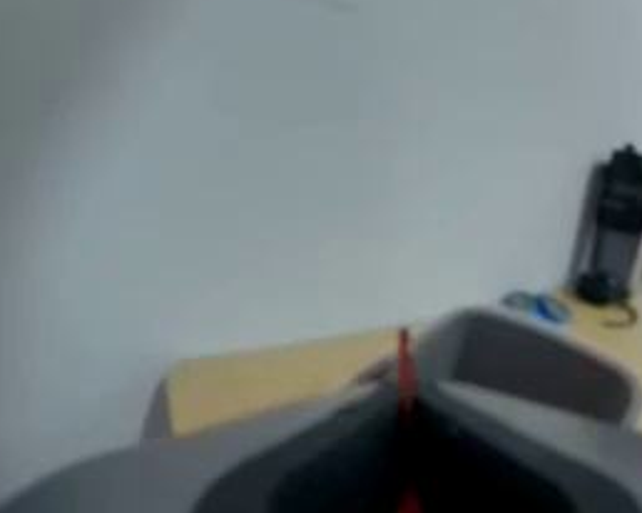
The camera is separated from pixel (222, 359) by 26.3 cm.
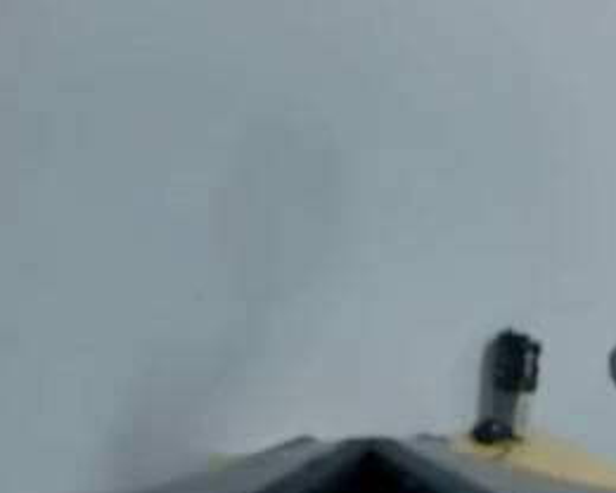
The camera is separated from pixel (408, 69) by 60.5 cm.
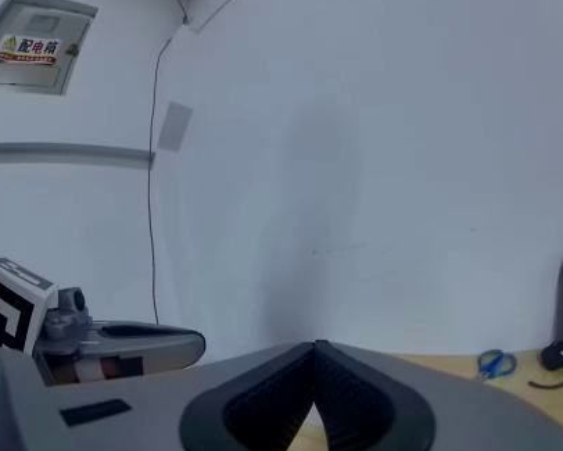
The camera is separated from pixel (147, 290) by 72.5 cm.
